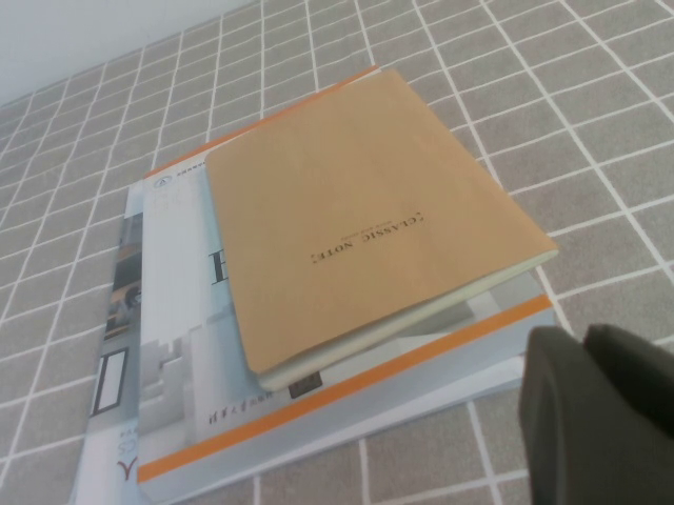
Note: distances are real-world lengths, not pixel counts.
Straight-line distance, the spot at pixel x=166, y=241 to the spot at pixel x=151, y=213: 43 millimeters.
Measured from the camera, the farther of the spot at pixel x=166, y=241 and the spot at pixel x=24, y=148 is the spot at pixel x=24, y=148.
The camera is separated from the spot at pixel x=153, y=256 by 392 millimeters.
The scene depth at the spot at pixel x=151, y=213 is 432 millimeters.
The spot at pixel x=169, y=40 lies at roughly 708 millimeters from the camera.
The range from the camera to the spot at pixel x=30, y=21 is 699 millimeters.
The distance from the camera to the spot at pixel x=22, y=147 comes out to 652 millimeters.
